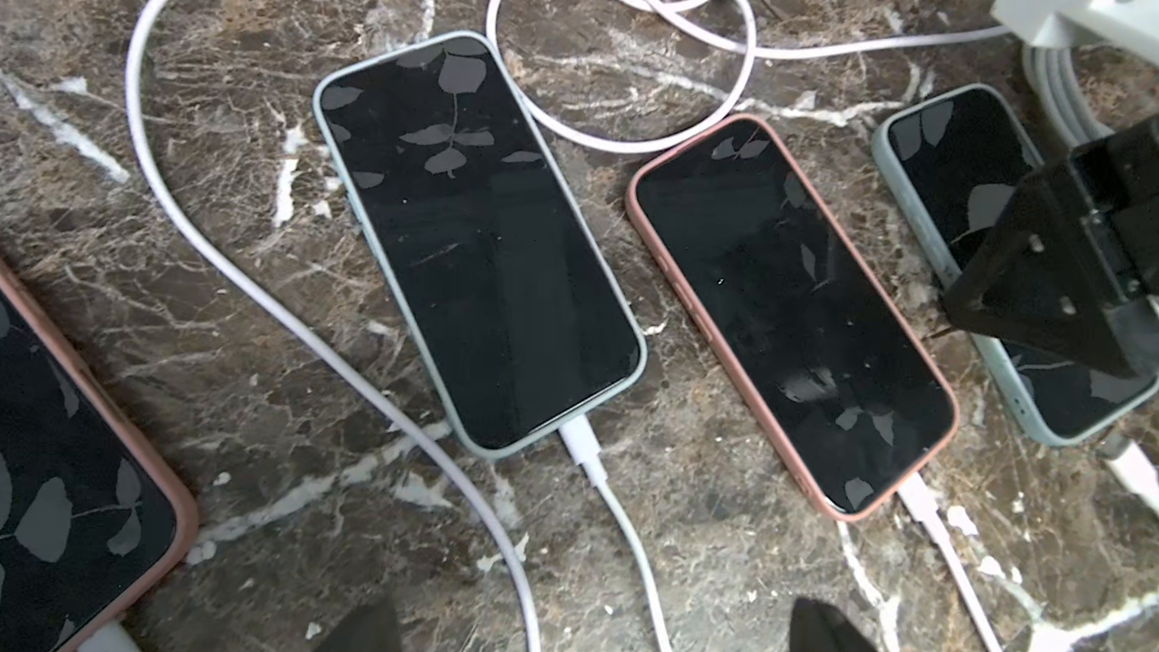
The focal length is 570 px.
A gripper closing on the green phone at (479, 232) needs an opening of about 7.4 centimetres.
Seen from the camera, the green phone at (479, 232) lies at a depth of 21.1 centimetres.
